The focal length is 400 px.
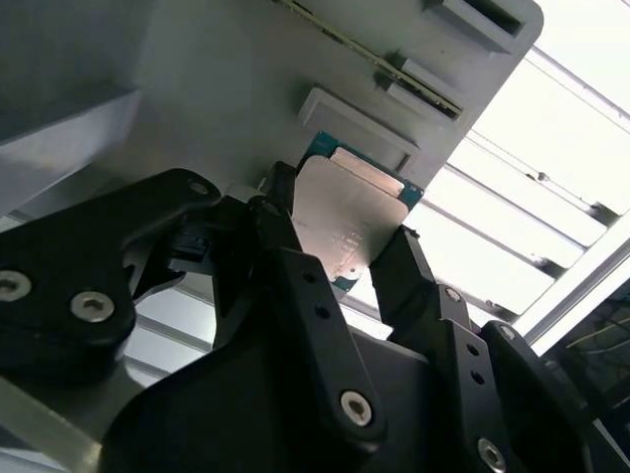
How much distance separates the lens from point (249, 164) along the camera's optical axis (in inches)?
7.77

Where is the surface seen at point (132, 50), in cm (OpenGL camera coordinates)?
(-8.0, 8.2, -17.3)

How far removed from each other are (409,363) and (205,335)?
0.654 feet

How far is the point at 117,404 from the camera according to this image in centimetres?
5.9

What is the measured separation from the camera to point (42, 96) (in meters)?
0.182

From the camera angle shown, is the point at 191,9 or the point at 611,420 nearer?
the point at 191,9

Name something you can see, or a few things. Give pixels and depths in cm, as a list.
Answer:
- cpu (348,209): 14.2 cm
- grey tray (216,85): 18.0 cm

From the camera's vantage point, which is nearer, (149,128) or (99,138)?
(99,138)

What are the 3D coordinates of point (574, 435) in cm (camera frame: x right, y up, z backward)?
(5.5, -4.2, -8.4)

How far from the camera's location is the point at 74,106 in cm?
14.3

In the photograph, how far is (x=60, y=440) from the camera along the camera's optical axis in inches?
2.11

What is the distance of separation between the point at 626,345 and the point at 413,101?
1617 mm

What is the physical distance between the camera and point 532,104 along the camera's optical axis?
0.190 meters

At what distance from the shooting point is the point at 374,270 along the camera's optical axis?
0.151m

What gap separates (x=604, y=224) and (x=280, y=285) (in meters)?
0.219

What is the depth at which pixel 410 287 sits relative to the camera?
0.129 metres

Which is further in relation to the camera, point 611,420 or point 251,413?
point 611,420

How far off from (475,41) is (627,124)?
93 mm
